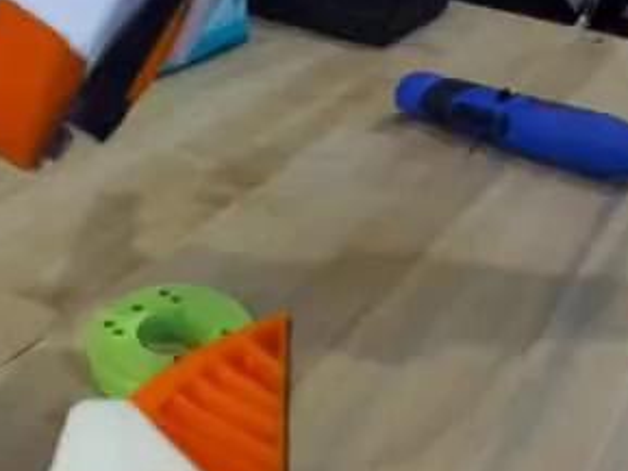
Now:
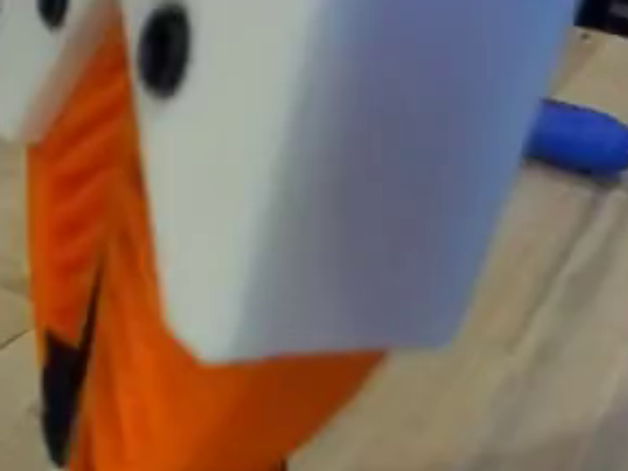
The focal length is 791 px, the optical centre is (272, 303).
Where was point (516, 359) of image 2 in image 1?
[529, 364]
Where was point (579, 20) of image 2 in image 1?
[592, 24]
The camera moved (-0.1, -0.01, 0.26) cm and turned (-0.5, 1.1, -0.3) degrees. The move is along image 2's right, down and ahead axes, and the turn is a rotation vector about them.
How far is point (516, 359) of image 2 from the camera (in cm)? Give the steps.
Match in image 1: (529, 364)
Lens distortion: small
Corrected for the turn = (529, 364) rotated by (0.5, -1.1, 0.3) degrees = (512, 358)
Shift in x = 512 - 516 = -4 px, too small to triangulate
Depth ≈ 43.3 cm
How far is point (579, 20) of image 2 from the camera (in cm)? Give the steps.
Match in image 1: (592, 24)
Lens distortion: small
Corrected for the turn = (592, 24) rotated by (0.5, -1.1, 0.3) degrees = (577, 20)
Shift in x = 577 - 579 = -2 px, too small to triangulate
Depth ≈ 173.1 cm
